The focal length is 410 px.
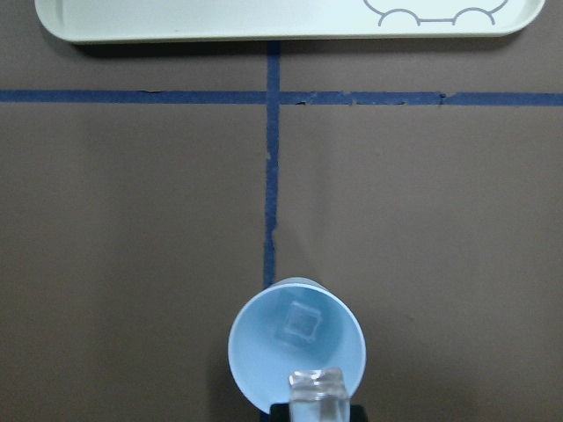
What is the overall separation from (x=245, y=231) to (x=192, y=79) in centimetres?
12.4

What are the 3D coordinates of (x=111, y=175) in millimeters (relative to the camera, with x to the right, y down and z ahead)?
(-134, -27, 317)

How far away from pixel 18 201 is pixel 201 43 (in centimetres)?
19.1

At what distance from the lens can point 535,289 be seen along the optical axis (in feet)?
0.984

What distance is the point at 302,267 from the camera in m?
0.309

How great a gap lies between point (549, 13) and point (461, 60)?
72mm

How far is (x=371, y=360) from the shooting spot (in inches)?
12.07

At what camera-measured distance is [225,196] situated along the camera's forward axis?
312 millimetres

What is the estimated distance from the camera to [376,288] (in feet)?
1.005

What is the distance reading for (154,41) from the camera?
309 mm

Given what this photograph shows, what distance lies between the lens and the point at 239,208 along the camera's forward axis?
312mm

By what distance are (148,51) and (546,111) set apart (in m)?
0.303

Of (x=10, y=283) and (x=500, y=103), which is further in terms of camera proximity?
(x=10, y=283)

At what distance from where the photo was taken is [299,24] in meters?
0.306

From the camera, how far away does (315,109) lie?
0.308 m

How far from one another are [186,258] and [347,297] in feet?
0.416

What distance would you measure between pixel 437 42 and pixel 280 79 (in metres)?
0.120

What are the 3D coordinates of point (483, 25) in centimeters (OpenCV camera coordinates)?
(14.8, -13.6, 29.9)

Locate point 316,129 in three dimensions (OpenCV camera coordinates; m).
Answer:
(0.025, -0.061, 0.308)
